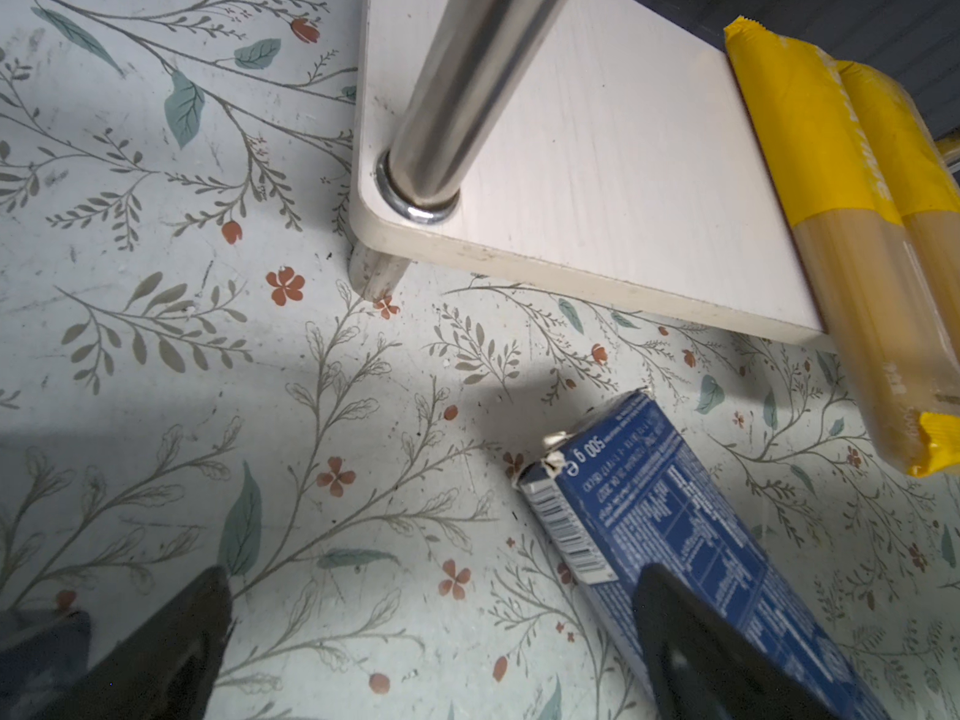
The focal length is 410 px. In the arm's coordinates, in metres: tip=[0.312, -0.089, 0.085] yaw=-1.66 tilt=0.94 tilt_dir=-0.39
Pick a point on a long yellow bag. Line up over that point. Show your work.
Long yellow bag: at (883, 284)
Spot straight below the gripper: (361, 569)
Offset right in the picture ≈ 0.234 m
Offset up in the picture ≈ 0.118 m
Picture right, in the arm's axes = (cos(yaw), sin(yaw)) = (cos(-1.66), sin(-1.66)) = (-0.089, -0.996)
Picture up, in the arm's axes = (-sin(yaw), cos(yaw)) = (0.996, -0.089)
Move = offset right * picture right + offset up * picture up = 0.234 * (-0.089, -0.996) + 0.118 * (0.996, -0.089) = (0.097, -0.244) m
Target = tip + move = (0.312, -0.089) + (0.097, -0.244) = (0.409, -0.333) m
Distance to move = sqrt(0.097^2 + (-0.244)^2) = 0.263 m
Lined up before moving (within 0.02 m)? 0.263 >= 0.02, so no
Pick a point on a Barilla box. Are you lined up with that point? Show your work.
Barilla box: at (630, 507)
Spot straight below the gripper: (361, 569)
Offset right in the picture ≈ 0.090 m
Offset up in the picture ≈ 0.020 m
Picture right, in the arm's axes = (cos(yaw), sin(yaw)) = (cos(-1.66), sin(-1.66)) = (-0.089, -0.996)
Picture up, in the arm's axes = (-sin(yaw), cos(yaw)) = (0.996, -0.089)
Move = offset right * picture right + offset up * picture up = 0.090 * (-0.089, -0.996) + 0.020 * (0.996, -0.089) = (0.012, -0.091) m
Target = tip + move = (0.312, -0.089) + (0.012, -0.091) = (0.324, -0.180) m
Distance to move = sqrt(0.012^2 + (-0.091)^2) = 0.092 m
Lined up (within 0.02 m)? 0.092 >= 0.02, so no
